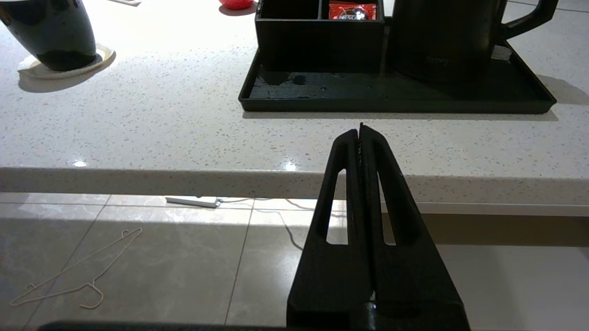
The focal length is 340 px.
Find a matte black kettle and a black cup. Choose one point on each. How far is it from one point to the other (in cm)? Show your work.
Matte black kettle: at (448, 30), depth ≈ 37.8 cm
Black cup: at (44, 18), depth ≈ 39.6 cm
Difference in the image plane ≈ 47.6 cm
Depth difference = 39.6 − 37.8 = 1.8 cm
Straight-line distance = √(difference in the image plane² + depth difference²) = √(47.6² + 1.8²) = 47.6 cm
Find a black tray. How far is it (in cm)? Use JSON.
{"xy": [276, 92], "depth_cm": 39.8}
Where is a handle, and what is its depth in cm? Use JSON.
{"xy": [531, 20], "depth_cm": 39.1}
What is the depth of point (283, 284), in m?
1.174
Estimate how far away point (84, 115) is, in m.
0.371
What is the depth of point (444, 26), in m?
0.377
